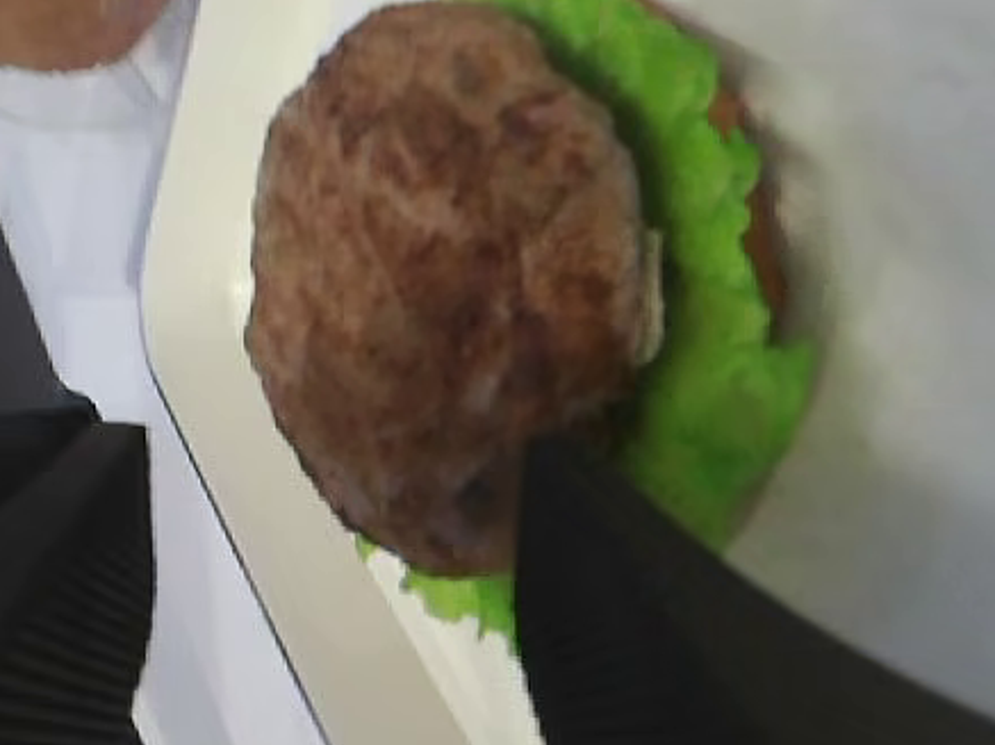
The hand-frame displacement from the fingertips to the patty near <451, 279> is 1.5 centimetres right, 0.7 centimetres up and 4.1 centimetres forward.
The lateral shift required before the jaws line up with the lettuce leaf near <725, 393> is 4.8 centimetres right.
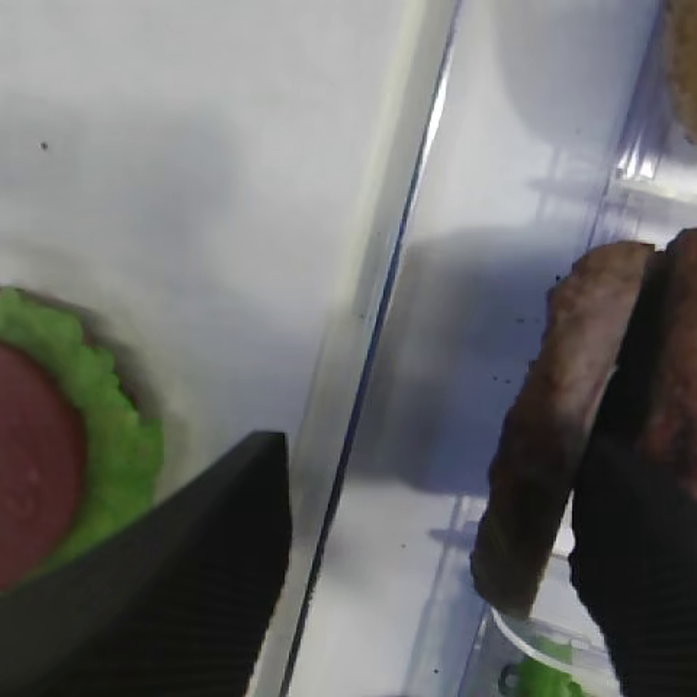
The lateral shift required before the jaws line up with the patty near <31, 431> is 12.5 centimetres left.
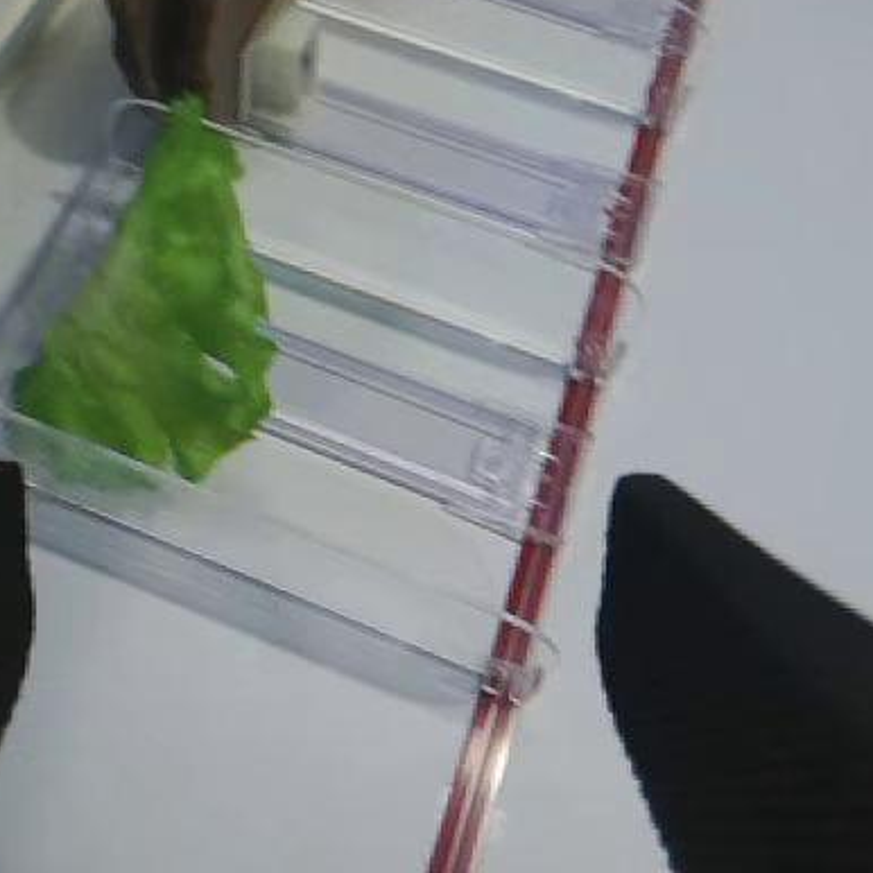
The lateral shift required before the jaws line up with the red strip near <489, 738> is 4.5 centimetres right.
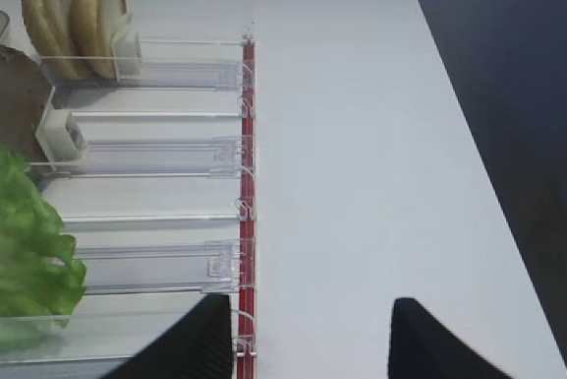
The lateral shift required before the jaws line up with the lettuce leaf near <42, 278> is 14.7 centimetres left.
